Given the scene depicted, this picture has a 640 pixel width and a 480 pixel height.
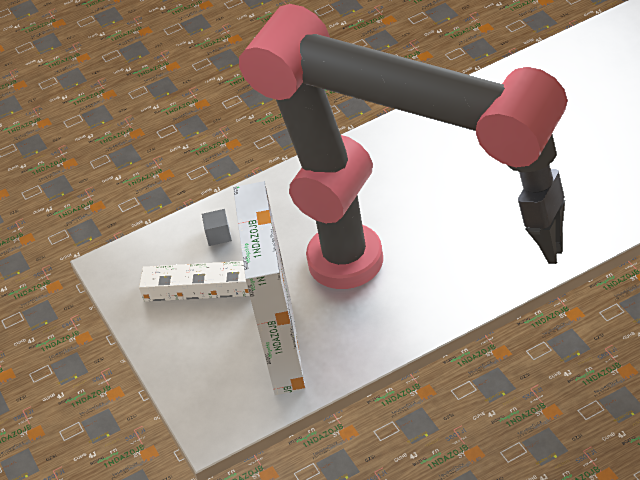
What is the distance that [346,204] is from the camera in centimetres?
230.9

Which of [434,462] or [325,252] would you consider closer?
[325,252]

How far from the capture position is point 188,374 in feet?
7.776

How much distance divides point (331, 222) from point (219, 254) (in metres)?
0.284

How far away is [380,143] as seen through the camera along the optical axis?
2683 mm

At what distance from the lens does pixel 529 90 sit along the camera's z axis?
205.2 cm

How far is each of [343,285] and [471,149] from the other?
0.388 m

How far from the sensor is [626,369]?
3.298m

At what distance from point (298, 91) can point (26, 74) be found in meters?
2.291

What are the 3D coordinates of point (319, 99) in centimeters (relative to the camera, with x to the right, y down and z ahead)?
(-0.1, -21.2, 221.8)

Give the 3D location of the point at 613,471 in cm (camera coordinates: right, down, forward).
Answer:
(62.1, 49.0, 312.0)

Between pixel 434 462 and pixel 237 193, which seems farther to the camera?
pixel 434 462

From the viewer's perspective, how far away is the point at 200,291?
2.465 meters

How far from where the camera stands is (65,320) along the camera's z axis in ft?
11.887

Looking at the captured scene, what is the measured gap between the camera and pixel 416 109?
210.9 cm

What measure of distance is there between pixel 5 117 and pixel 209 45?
0.621m

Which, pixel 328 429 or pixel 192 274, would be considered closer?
pixel 192 274
